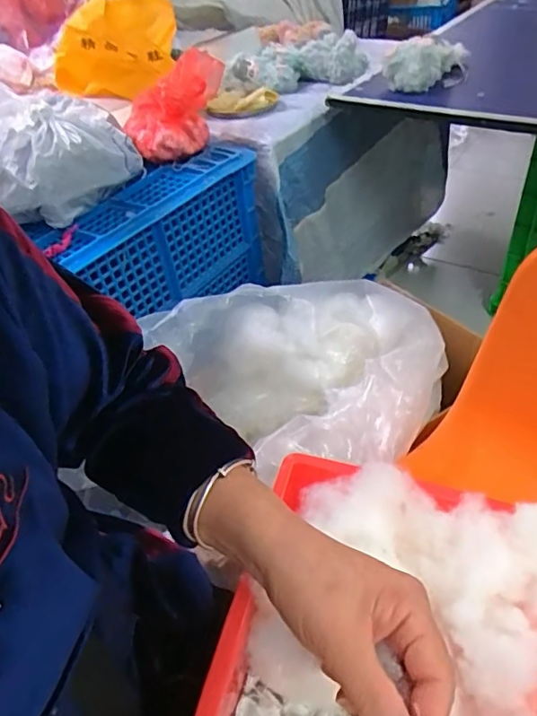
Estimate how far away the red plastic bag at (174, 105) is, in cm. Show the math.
Opposite edges: (136, 148), (223, 66)
True size ~ 19.1 cm
Size in pixels = sqrt((223 - 136)**2 + (148 - 66)**2) = 120 px
Focal length ~ 540 px
Depth = focal length * true size / size in pixels = 540 * 19.1 / 120 = 86.0 cm
